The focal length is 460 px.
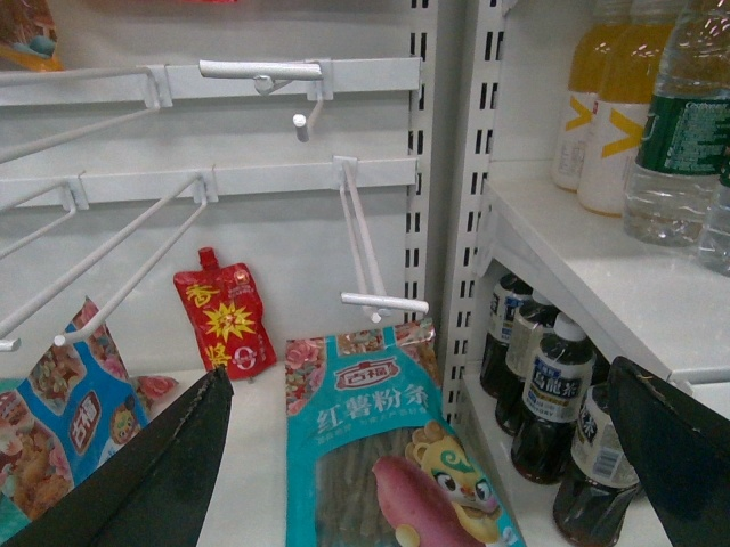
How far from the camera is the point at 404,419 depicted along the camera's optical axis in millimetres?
468

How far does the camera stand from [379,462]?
427mm

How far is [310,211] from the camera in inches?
21.05

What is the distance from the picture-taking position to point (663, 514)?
0.281 ft

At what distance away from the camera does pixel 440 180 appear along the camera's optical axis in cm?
57.0

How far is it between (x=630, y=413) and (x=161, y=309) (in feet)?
1.897

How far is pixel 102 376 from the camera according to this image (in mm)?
357

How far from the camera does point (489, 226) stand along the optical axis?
53.4 cm

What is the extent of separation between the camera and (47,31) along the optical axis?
0.384 m

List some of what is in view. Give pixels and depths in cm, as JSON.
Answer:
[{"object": "teal snack bag", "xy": [371, 457], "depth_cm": 44.0}]

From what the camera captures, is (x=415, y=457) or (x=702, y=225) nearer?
(x=702, y=225)

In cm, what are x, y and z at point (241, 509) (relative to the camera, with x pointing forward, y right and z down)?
(43.9, -13.0, 21.5)

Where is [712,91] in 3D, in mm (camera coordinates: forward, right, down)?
(318, 234, -137)

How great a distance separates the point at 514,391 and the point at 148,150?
1.607 ft

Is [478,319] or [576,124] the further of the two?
[478,319]

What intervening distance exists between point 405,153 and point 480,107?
96 mm

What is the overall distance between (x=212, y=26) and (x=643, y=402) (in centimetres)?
47.3

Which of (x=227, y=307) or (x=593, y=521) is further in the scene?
(x=227, y=307)
